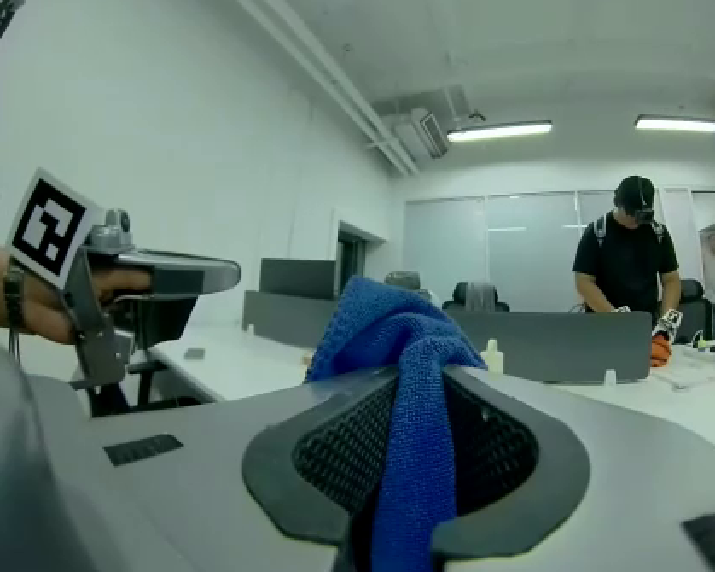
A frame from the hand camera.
Estimate how far from the lens the point at 313,342 is. In feet, please. Just the number. Answer: 4
Can you tell how far the point at 424,98 is from the camera in feet? Just the number. Answer: 9
Camera distance of the point at 528,103 in feet? Just the number. Answer: 7
